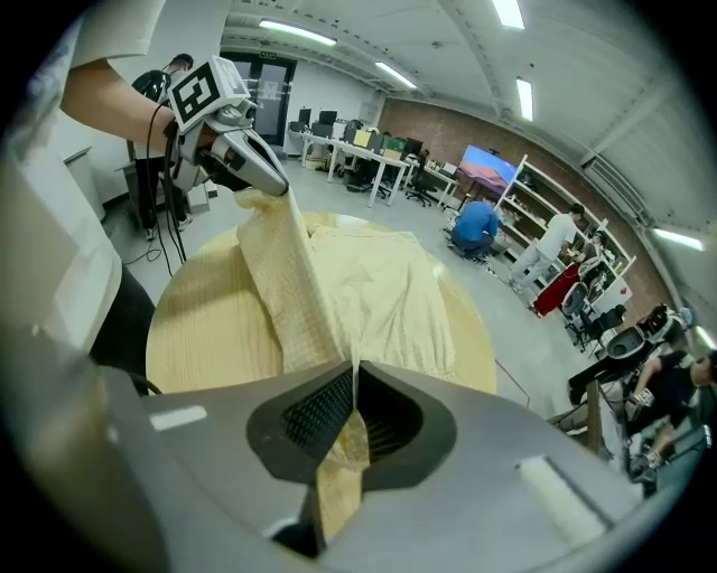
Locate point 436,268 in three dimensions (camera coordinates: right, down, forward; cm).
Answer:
(19.2, -2.6, 39.6)

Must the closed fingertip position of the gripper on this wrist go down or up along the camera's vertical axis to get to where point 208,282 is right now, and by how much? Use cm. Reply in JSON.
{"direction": "up", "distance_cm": 4.7}

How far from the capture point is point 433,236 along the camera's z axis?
2.41 metres

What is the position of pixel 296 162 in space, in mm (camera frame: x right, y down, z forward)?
(-1596, -2956, 3649)

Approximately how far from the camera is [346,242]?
1.140 ft

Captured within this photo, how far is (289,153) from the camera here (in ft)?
12.83

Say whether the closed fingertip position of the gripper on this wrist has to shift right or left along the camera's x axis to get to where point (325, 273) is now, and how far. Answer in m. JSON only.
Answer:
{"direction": "left", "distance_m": 0.048}

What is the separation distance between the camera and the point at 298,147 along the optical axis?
3.89 metres

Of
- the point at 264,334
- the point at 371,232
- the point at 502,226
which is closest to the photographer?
the point at 264,334

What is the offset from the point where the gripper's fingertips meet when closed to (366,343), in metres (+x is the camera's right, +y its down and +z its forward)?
(0.017, 0.031, 0.103)

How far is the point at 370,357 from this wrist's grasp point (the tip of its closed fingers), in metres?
0.10

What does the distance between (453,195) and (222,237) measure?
16.342 feet

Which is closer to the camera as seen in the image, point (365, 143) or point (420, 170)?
point (365, 143)

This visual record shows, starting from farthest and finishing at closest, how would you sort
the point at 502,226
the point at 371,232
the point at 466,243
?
the point at 502,226 > the point at 466,243 > the point at 371,232

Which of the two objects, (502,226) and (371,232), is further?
(502,226)

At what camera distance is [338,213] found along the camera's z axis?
2146mm

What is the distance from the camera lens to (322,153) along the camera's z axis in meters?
3.33

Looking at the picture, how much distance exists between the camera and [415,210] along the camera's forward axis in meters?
3.04

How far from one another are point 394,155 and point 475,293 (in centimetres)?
215.7

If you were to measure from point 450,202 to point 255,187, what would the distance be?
4.95 meters

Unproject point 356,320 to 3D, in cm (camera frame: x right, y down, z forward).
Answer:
(-0.3, 5.8, 22.8)

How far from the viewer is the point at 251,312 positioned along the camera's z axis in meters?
0.20

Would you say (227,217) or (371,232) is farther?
(227,217)

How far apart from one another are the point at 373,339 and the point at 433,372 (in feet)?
0.31

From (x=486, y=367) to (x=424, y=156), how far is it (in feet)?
13.22

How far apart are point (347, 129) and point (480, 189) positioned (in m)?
3.25

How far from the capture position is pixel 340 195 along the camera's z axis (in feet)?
8.61
